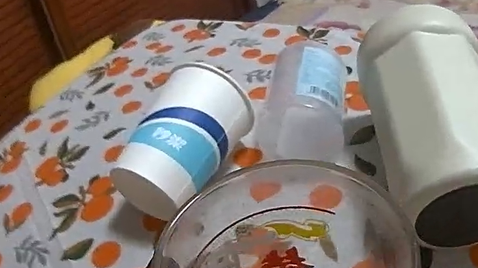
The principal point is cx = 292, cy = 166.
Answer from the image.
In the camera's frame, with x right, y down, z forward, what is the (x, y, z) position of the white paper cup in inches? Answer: -1.9, -1.2, 9.2
